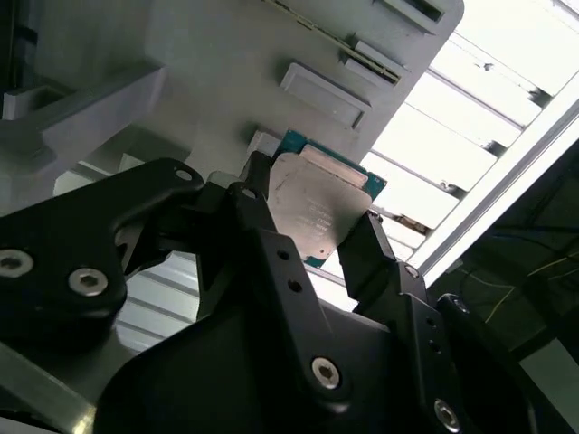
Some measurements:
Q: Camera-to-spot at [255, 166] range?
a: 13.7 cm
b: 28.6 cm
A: a
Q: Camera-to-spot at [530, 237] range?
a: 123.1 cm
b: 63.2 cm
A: a
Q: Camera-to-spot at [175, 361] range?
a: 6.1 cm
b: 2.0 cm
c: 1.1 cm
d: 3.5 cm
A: a
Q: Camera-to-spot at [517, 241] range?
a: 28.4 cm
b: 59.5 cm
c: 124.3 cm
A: c
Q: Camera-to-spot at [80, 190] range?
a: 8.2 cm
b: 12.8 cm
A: a
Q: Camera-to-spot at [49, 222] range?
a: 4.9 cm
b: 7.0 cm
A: b
